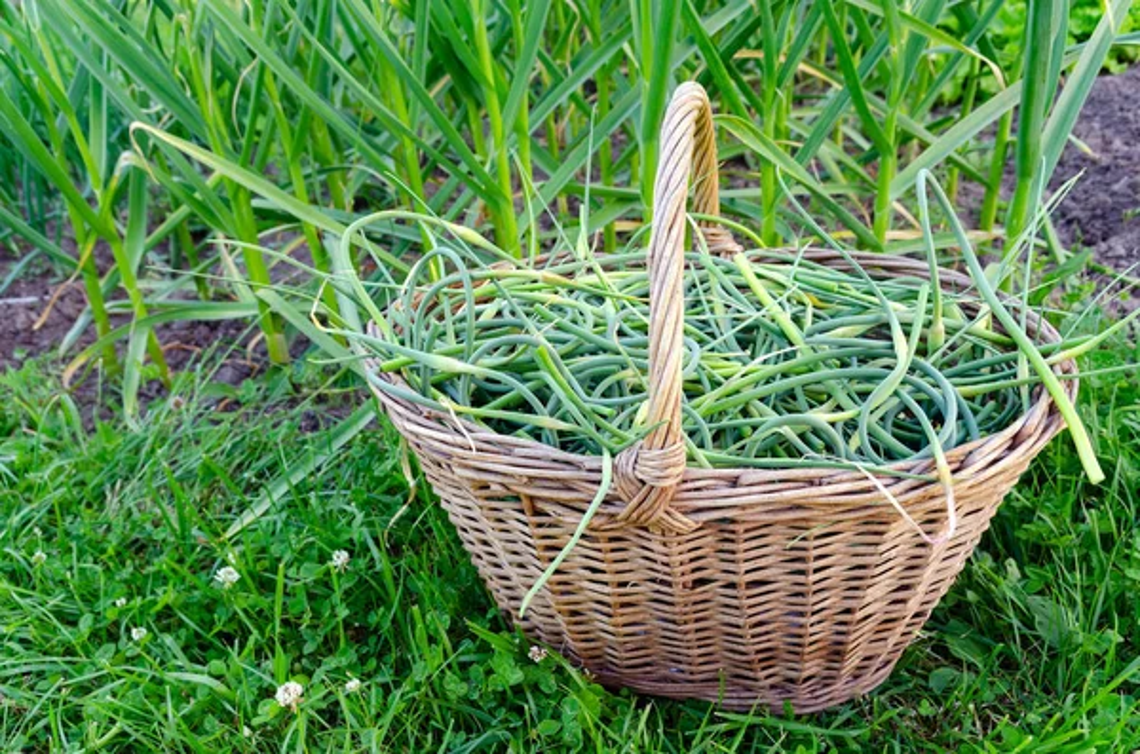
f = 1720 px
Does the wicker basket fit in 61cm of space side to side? yes
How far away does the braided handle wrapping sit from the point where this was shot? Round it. The braided handle wrapping appears at a camera distance of 105cm.
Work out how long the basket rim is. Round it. The physical length of the basket rim comes to roughly 44cm.
